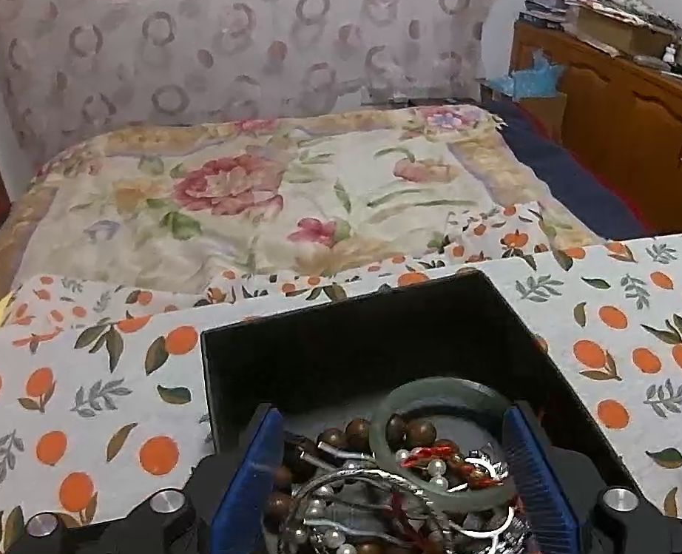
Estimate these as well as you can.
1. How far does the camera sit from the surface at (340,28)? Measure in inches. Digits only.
69.5
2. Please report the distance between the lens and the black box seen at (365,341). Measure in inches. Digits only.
7.9
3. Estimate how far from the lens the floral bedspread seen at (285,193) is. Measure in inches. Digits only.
37.6
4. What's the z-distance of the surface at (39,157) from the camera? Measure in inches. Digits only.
68.6
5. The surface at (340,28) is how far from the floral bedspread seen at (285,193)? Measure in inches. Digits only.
47.8
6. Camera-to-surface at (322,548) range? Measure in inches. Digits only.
5.7
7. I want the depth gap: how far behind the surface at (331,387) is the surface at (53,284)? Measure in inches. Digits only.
13.0
